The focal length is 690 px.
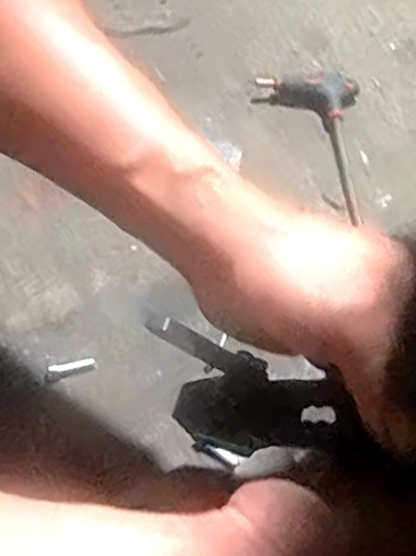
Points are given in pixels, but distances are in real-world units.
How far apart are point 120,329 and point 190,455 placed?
91mm

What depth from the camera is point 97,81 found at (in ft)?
0.897

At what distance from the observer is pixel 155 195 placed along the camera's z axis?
0.882 ft

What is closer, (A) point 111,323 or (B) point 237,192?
(B) point 237,192

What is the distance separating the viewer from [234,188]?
26.6 centimetres

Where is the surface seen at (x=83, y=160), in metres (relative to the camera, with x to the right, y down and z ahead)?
(-0.049, -0.046, 0.277)

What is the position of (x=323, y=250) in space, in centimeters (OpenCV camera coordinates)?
(4.3, -1.0, 25.4)

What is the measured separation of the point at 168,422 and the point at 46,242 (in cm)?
14.9

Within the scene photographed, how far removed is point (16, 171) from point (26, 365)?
147 millimetres

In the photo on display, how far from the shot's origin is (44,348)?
42.5 cm

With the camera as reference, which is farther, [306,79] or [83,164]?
[306,79]

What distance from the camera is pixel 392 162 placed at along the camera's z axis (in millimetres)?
502

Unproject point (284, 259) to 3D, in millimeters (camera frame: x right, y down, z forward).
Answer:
(29, -7, 256)

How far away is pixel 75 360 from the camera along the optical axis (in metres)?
0.419

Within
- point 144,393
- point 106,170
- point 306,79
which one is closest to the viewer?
point 106,170

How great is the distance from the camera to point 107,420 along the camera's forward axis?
403mm

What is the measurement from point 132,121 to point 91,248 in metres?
0.198

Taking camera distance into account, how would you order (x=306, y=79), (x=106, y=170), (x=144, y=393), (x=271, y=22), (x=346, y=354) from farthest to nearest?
(x=271, y=22)
(x=306, y=79)
(x=144, y=393)
(x=106, y=170)
(x=346, y=354)

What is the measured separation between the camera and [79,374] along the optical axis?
414mm

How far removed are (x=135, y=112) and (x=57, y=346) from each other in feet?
0.646

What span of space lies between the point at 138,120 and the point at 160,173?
0.92 inches

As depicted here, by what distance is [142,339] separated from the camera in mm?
425

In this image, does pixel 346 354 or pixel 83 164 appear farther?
pixel 83 164
